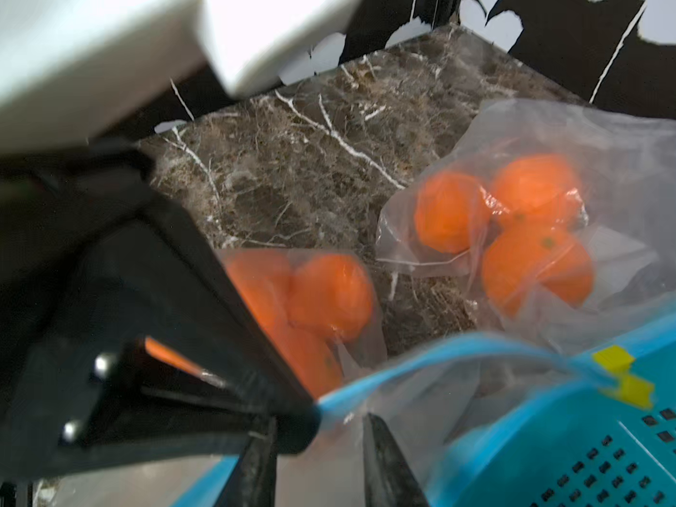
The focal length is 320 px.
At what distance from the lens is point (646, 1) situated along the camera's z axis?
39.9 centimetres

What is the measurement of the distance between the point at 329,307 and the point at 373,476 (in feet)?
0.576

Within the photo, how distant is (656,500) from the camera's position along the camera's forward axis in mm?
234

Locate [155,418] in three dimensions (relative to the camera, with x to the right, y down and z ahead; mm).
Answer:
(-53, 45, 91)

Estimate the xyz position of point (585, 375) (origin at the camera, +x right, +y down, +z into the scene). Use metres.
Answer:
(0.114, 0.053, 0.160)

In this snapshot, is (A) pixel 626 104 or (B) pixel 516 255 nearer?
(B) pixel 516 255

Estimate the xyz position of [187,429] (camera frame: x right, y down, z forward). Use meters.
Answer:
(-0.043, 0.047, 0.091)

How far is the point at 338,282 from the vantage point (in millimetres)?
256

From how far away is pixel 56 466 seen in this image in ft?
0.249

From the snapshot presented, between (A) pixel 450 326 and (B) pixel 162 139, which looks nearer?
(A) pixel 450 326

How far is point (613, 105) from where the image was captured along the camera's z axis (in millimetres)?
467

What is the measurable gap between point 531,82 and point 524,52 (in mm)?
91

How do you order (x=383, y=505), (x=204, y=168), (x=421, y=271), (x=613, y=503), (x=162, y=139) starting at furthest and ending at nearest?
(x=162, y=139)
(x=204, y=168)
(x=421, y=271)
(x=613, y=503)
(x=383, y=505)

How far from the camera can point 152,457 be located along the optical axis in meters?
0.087

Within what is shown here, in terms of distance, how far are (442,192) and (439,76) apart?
0.290 m

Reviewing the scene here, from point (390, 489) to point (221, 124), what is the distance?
0.482m

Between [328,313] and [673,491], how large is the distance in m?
0.253

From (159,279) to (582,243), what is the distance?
0.292 m

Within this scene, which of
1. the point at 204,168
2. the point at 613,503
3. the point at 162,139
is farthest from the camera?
the point at 162,139

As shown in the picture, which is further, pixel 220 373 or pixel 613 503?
pixel 613 503

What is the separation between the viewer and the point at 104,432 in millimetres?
84

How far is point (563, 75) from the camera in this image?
50.4 centimetres

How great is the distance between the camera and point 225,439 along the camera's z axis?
0.092m
